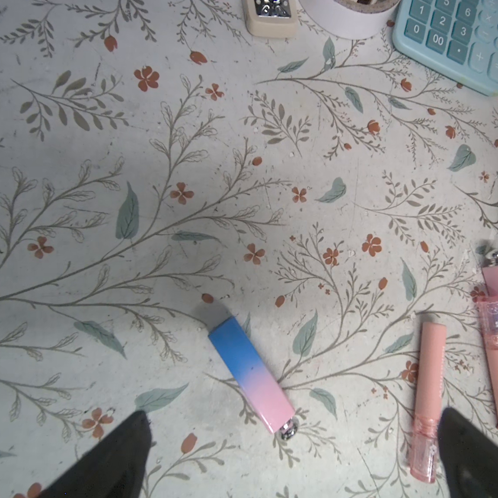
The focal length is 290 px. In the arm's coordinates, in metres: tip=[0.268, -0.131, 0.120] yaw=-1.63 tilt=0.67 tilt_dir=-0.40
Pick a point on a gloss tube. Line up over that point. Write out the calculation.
Gloss tube: pixel (270, 404)
Spot straight below the gripper: (255, 371)
Gap right in the image ~ 0.009 m
Gap up in the image ~ -0.017 m
Image right, in the arm's axes = (cos(yaw), sin(yaw)) = (cos(-1.63), sin(-1.63)) = (-0.059, -0.998)
Image up, in the arm's axes = (-sin(yaw), cos(yaw)) = (0.998, -0.059)
Move = gap right * image right + gap up * image up = 0.009 * (-0.059, -0.998) + (-0.017) * (0.998, -0.059) = (-0.017, -0.008) m
New position = tip + move = (0.268, -0.131) + (-0.017, -0.008) = (0.251, -0.139) m
Length of the move = sqrt((-0.017)**2 + (-0.008)**2) = 0.019 m
Lined up before moving (within 0.02 m)? 0.019 < 0.02, so yes
